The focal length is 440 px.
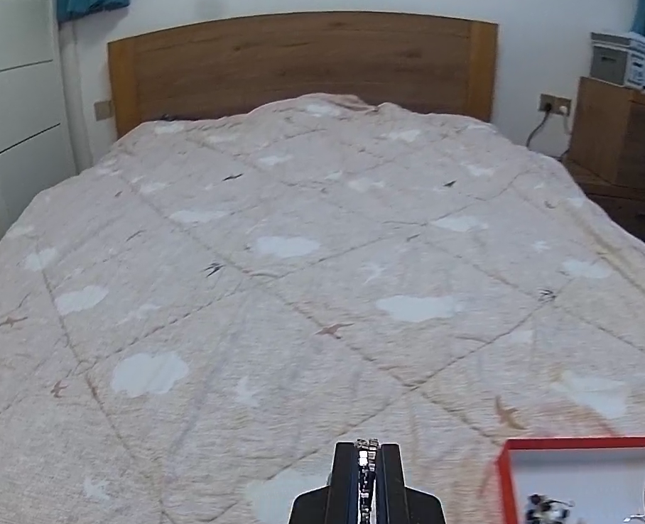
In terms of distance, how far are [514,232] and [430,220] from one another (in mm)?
174

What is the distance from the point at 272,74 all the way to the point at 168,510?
1608mm

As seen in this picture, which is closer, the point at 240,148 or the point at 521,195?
the point at 521,195

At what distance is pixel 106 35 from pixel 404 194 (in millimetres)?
1513

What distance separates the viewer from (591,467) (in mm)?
343

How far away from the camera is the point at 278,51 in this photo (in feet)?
5.19

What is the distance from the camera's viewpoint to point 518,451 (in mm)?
349

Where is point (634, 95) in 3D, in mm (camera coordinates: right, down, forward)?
(1167, -722, 1308)

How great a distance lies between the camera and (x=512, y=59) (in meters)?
1.62

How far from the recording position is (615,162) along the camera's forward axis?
1.47 m

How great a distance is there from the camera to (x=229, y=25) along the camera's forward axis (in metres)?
1.52

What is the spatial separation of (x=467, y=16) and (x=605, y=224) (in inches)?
46.09

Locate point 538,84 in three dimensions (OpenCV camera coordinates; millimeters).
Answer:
(921, -835, 1677)

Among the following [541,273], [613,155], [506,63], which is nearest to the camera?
[541,273]

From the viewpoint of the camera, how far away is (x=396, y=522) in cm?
7.3

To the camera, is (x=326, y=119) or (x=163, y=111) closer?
(x=326, y=119)

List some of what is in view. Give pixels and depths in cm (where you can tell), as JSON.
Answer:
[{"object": "wooden cabinet", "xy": [619, 138], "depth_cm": 142.5}, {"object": "dark bead bracelet", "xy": [552, 517]}, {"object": "bed", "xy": [285, 287], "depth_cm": 65.2}, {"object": "wooden headboard", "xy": [300, 59], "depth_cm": 160.0}, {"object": "red-rimmed box", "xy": [506, 500], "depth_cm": 30.9}]

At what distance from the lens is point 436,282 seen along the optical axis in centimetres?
66.0
